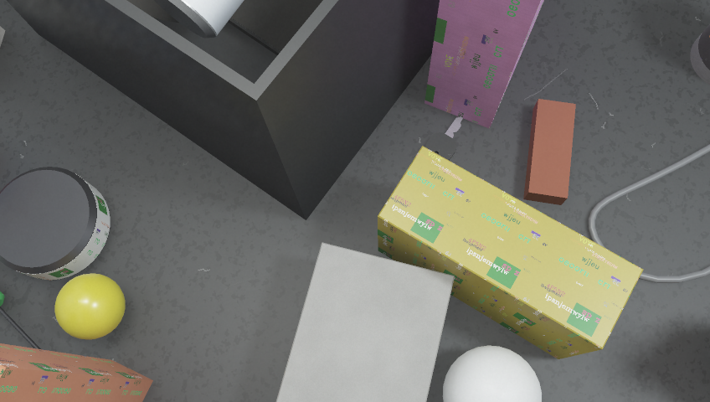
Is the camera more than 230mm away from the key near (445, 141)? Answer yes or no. yes
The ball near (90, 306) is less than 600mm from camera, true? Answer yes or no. yes
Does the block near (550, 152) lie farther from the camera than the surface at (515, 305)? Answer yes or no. yes
